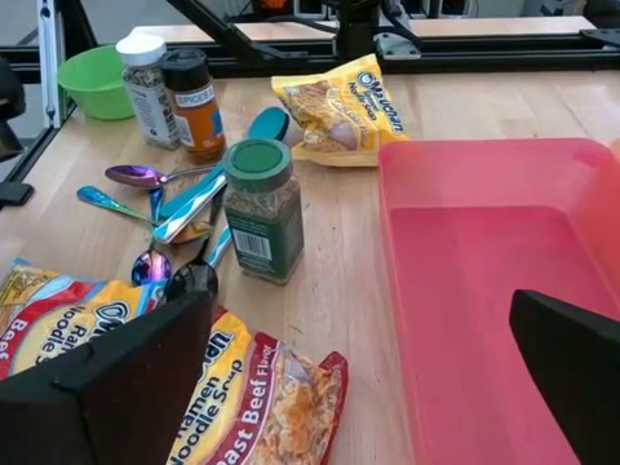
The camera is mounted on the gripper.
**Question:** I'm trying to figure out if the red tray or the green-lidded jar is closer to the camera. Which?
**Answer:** the green-lidded jar

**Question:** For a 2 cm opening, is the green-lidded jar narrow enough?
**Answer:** nope

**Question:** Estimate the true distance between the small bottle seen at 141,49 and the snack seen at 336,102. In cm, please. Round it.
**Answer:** 19 cm

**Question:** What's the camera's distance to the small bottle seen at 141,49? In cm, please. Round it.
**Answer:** 39 cm

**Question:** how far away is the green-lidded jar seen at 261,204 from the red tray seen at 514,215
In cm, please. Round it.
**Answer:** 24 cm

